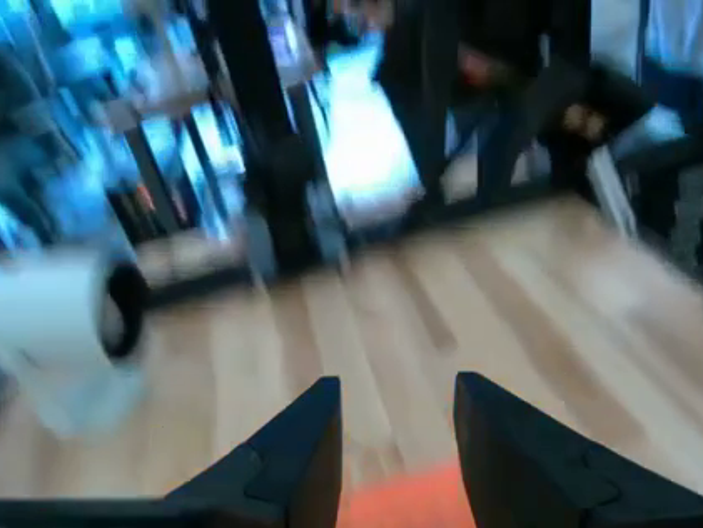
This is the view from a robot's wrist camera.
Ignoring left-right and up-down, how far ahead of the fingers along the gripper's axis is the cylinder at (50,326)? 0.320 m
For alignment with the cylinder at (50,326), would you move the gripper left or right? left
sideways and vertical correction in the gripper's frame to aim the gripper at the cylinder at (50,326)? 0.265 m left, 0.114 m down
